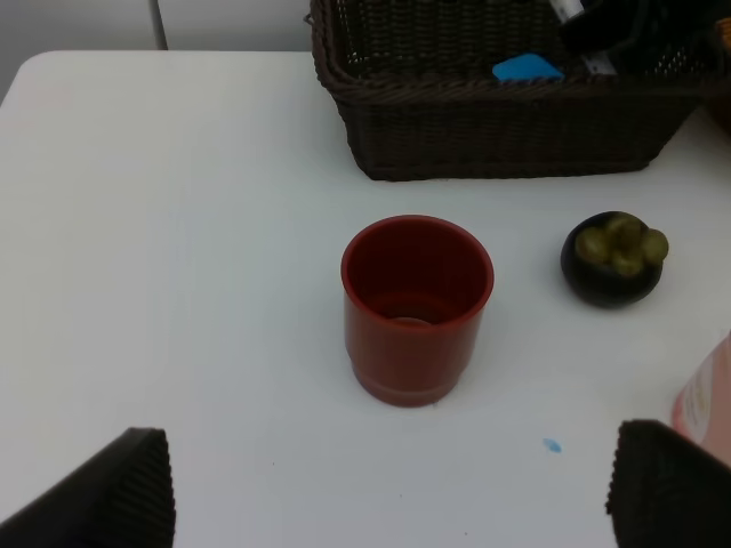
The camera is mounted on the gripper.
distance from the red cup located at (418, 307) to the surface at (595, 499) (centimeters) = 14.7
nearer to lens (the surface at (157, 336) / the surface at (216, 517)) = surface at (216, 517)
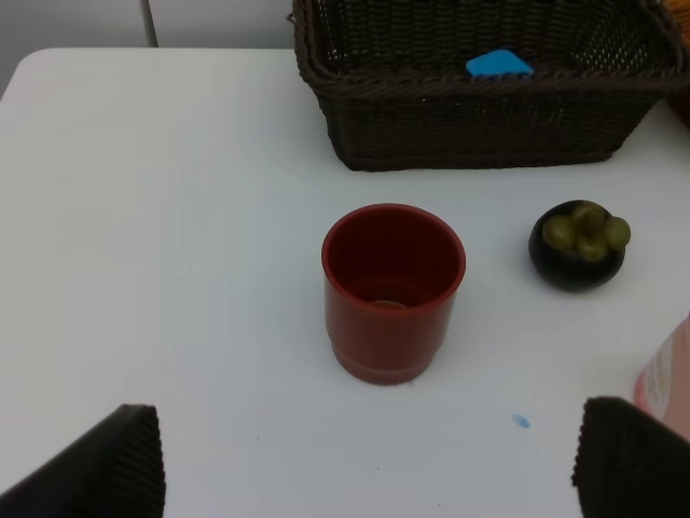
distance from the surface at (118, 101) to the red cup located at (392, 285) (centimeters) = 33.5
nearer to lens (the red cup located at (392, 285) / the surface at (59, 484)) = surface at (59, 484)
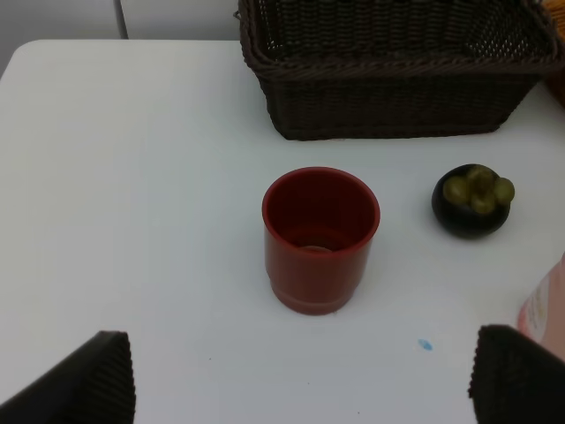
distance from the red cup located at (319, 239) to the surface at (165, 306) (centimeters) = 13.2
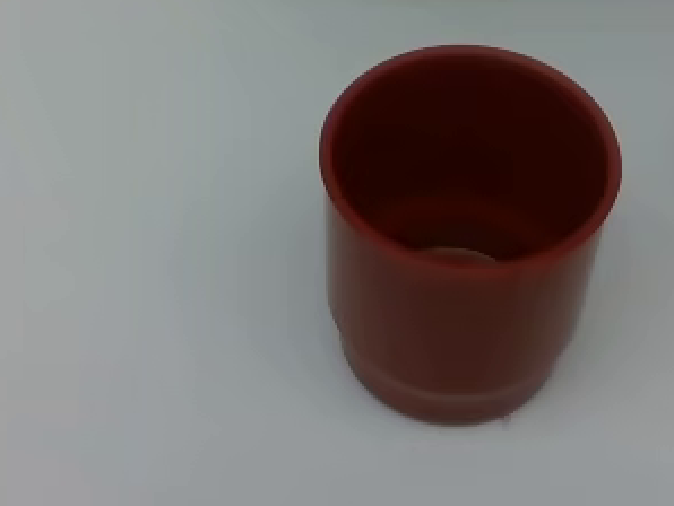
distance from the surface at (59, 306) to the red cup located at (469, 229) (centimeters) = 13.9
